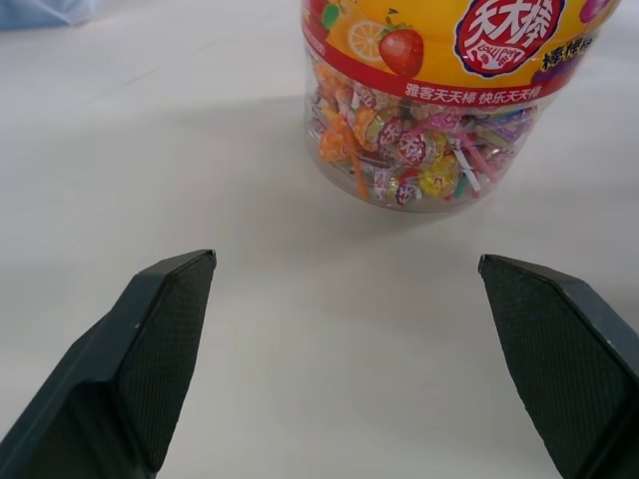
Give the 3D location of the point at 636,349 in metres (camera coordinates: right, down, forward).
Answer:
(0.049, 0.017, 0.060)

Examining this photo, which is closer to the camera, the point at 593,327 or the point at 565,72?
the point at 593,327

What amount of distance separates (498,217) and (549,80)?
8.4 centimetres

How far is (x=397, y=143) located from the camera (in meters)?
0.18

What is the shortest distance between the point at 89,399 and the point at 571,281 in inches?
3.32

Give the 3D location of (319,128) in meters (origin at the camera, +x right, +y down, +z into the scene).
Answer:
(0.000, -0.060, 0.207)

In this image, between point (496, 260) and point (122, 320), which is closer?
point (122, 320)

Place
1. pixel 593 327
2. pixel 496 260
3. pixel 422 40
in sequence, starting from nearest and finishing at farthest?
pixel 593 327, pixel 496 260, pixel 422 40

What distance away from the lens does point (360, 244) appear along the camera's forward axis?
20.8 cm

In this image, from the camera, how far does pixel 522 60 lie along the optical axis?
0.14 meters

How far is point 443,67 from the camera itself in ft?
0.46

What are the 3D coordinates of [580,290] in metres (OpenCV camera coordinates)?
(0.048, 0.009, 0.071)

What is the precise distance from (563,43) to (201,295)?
14.5 cm

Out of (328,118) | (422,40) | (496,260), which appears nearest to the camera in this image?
(496,260)

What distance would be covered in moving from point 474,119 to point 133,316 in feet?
0.49

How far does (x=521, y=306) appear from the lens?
0.08 m

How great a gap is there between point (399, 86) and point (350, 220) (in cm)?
8.3

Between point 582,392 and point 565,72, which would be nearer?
point 582,392

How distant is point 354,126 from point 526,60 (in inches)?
2.94

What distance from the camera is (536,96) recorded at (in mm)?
151

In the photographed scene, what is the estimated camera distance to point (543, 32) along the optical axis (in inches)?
5.06

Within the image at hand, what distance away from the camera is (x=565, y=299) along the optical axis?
0.07 m

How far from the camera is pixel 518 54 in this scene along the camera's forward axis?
13.4cm
